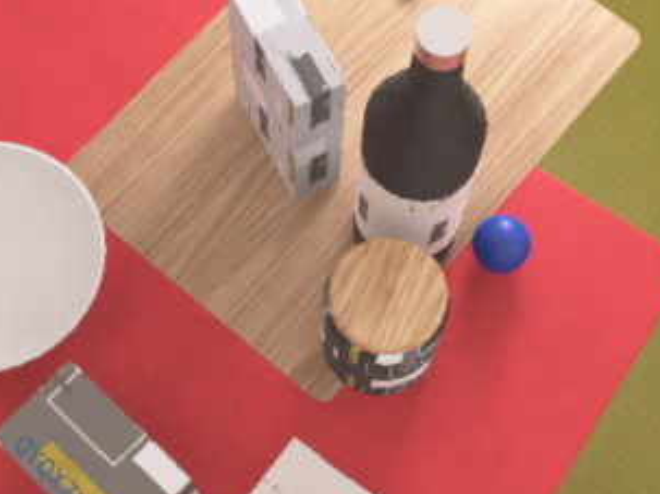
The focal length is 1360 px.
camera range to the bottle near <421, 142>: 31.3 inches
range to the jar near <384, 316>: 33.8 inches
distance from camera to the point at <247, 347>: 38.3 inches
the jar near <384, 316> to the point at <502, 72> dist: 11.0 inches
depth of the point at <519, 220>: 38.3 inches
depth to the point at <273, 157>: 39.9 inches
